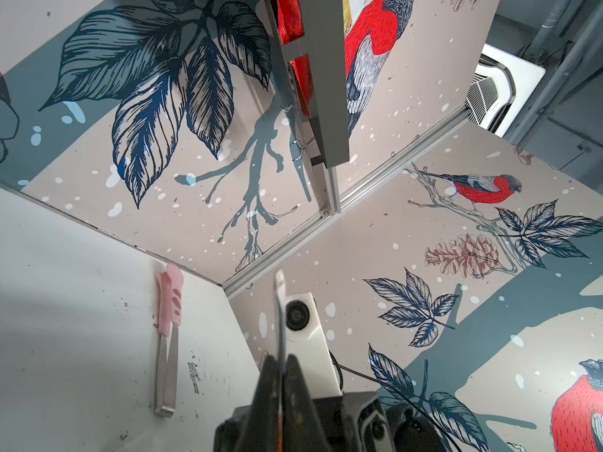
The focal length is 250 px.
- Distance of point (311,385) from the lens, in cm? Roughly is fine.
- It's 20cm away.
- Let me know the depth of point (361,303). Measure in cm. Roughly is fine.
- Maybe 72cm.
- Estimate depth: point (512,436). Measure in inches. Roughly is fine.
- Maybe 22in.
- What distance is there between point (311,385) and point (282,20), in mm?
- My estimate is 280mm.
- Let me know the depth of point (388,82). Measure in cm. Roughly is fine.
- It's about 60cm away.
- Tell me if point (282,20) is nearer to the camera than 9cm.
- No.
